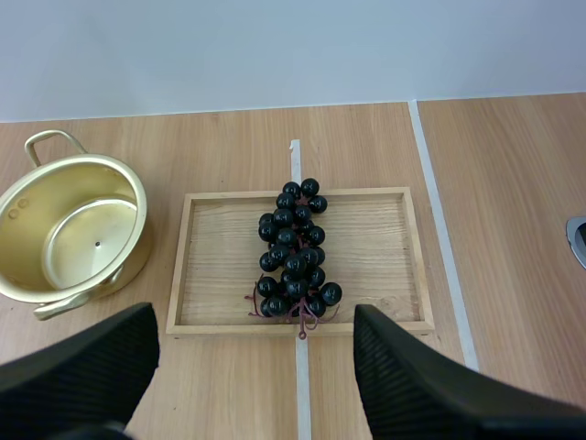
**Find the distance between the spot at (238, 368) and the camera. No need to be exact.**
355 mm, roughly.

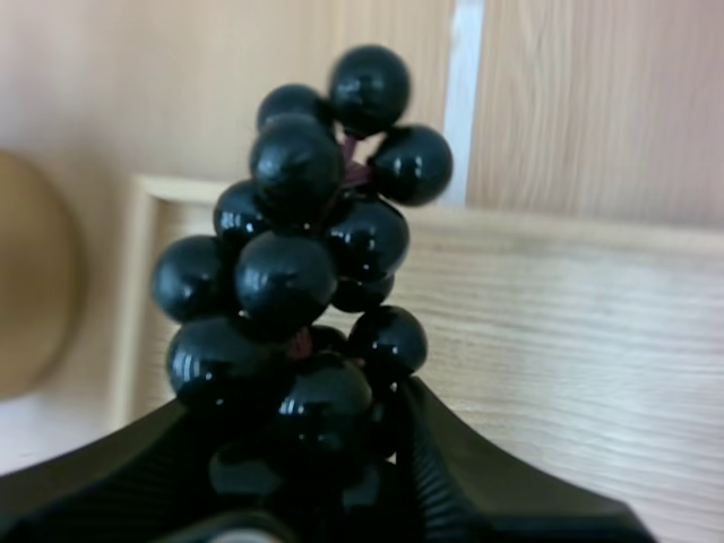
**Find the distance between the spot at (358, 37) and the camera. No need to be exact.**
195 mm, roughly.

